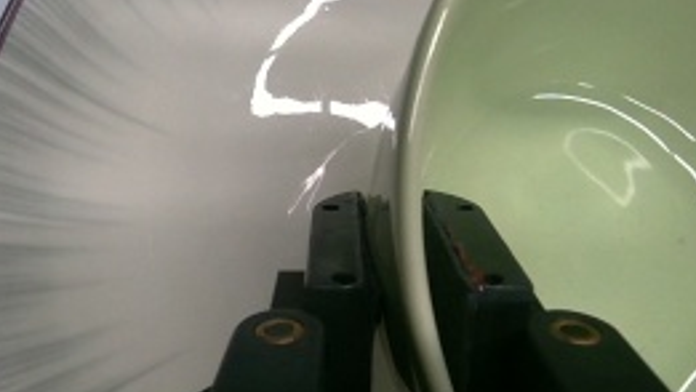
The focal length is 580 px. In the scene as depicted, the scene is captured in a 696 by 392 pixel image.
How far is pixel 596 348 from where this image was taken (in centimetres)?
6.7

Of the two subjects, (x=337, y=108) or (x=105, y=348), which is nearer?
(x=105, y=348)

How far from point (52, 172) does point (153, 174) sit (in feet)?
0.064

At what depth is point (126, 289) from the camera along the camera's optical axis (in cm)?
11.1

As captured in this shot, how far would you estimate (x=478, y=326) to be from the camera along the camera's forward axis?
0.072 meters

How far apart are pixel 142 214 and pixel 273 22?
0.051 metres

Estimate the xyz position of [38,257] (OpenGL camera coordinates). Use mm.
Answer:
(-54, -11, -100)

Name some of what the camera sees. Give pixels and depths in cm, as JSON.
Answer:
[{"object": "white dish", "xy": [142, 161], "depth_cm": 11.5}]

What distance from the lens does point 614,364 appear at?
0.210ft

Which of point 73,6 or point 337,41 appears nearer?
point 73,6

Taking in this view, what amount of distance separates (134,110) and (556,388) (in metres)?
0.091

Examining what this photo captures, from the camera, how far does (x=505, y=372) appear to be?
7.4 cm

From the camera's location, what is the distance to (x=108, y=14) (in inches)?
4.24

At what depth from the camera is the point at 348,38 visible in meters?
0.135

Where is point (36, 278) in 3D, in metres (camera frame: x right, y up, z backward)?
(-0.055, -0.015, -0.100)

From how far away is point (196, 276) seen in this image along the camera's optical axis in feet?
0.386
